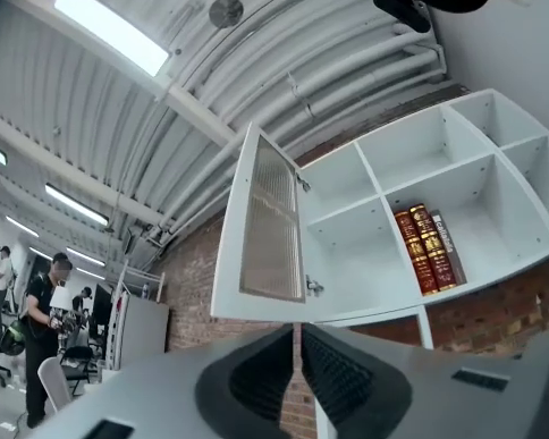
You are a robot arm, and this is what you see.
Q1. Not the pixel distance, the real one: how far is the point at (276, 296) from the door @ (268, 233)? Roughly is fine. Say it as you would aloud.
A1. Fifteen centimetres.

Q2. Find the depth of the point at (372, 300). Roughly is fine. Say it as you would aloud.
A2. Fifty-one centimetres.

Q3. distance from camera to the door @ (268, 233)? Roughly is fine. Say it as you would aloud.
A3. Forty-two centimetres.

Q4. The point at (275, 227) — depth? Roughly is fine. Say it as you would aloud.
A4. Forty-five centimetres.

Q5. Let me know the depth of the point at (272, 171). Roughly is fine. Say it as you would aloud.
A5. Fifty-seven centimetres.

